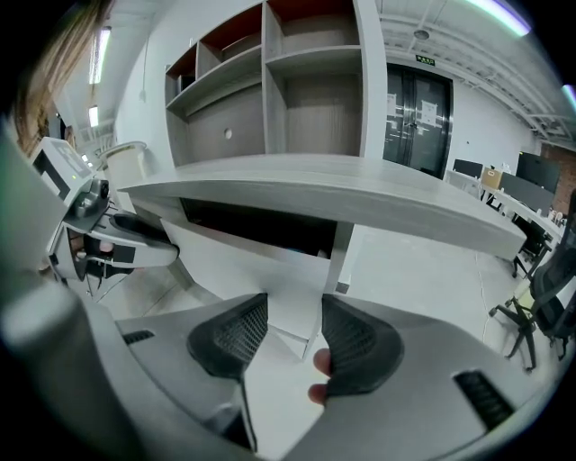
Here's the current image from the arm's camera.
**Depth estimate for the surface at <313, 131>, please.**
38.5 cm

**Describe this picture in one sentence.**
A wide-angle view past two black ridged gripper fingers shows a pale desk with an open drawer and shelves above it, in a bright office with a light floor.

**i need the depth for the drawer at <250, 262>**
10.3 cm

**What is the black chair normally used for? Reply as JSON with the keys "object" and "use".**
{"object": "black chair", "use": "sitting on, usually at a desk"}

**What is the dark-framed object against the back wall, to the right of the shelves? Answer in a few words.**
A glass door

